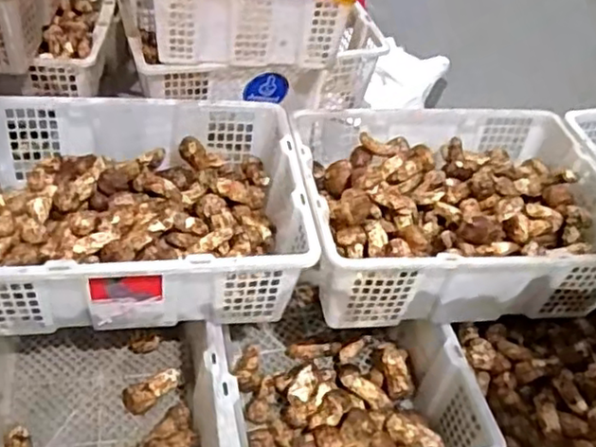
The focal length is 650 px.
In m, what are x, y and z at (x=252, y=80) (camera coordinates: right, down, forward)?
(-0.082, -0.257, 1.163)

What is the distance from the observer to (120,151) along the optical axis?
104.5cm

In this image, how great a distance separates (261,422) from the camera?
3.227 feet

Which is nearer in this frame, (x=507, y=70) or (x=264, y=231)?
(x=264, y=231)

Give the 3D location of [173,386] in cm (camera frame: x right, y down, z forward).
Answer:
(-19.3, 25.4, 100.3)

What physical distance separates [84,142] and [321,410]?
0.558 m

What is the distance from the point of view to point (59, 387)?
0.997 meters

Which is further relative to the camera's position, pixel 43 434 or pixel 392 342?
pixel 392 342

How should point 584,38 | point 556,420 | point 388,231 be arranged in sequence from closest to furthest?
point 556,420, point 388,231, point 584,38

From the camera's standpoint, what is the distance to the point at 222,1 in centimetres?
98.9

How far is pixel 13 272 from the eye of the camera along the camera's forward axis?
28.80 inches

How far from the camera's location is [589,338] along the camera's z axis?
1.059 meters

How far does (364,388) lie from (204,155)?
447 millimetres

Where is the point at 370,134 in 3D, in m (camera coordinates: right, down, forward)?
(0.119, -0.149, 1.080)

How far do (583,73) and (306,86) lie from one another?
4.158 feet

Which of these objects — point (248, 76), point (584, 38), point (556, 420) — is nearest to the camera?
point (556, 420)

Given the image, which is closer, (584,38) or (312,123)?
(312,123)

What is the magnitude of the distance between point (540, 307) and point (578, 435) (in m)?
0.185

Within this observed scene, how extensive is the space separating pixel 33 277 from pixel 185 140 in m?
0.351

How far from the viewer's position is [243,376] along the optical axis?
1020mm

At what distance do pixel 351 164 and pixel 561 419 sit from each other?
0.494 meters

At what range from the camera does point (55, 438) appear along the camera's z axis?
93.8 centimetres

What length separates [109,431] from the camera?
3.131 feet
